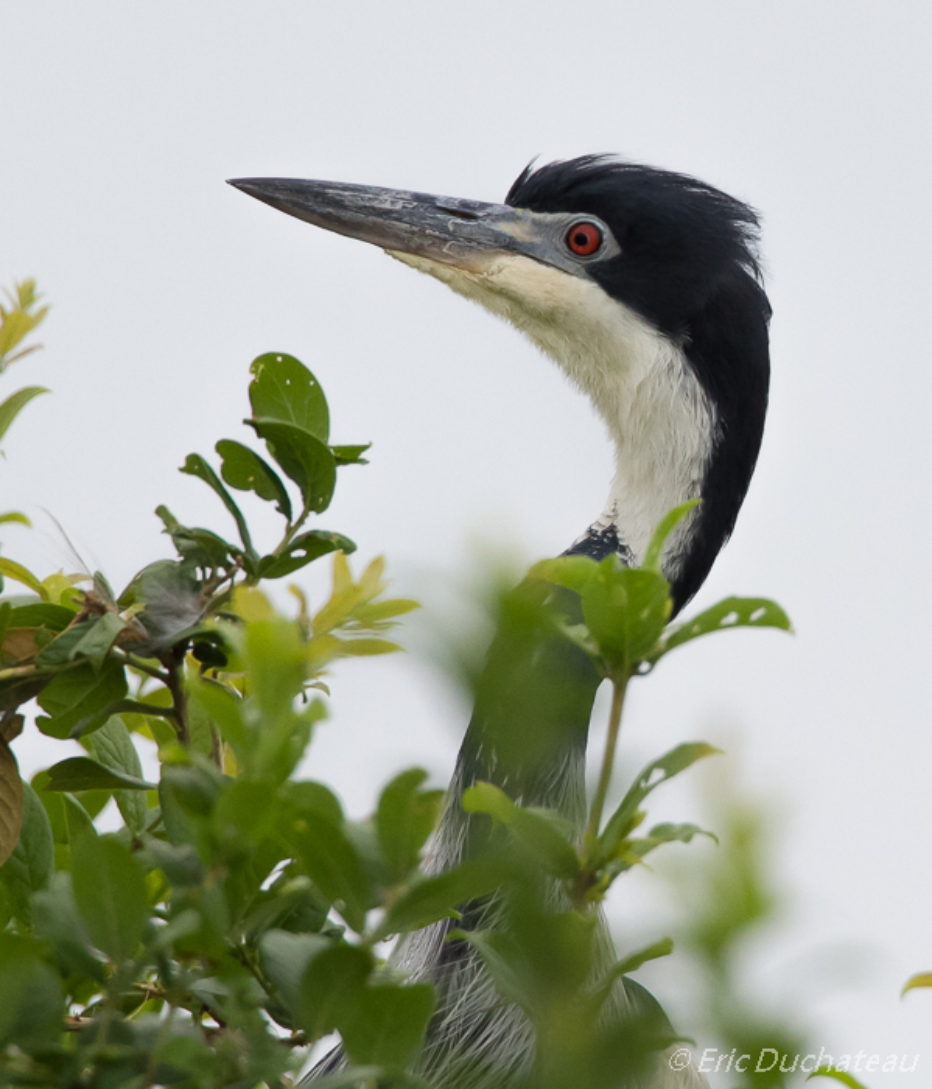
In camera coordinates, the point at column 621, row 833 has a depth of 57.5 centimeters.
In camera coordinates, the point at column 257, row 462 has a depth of 69.9 centimeters.
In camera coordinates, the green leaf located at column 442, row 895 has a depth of 54.5 centimeters.
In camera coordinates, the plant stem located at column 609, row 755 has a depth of 53.8 centimeters.
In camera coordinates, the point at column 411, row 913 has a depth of 55.3 centimeters.
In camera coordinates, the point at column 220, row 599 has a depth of 68.7 centimeters.
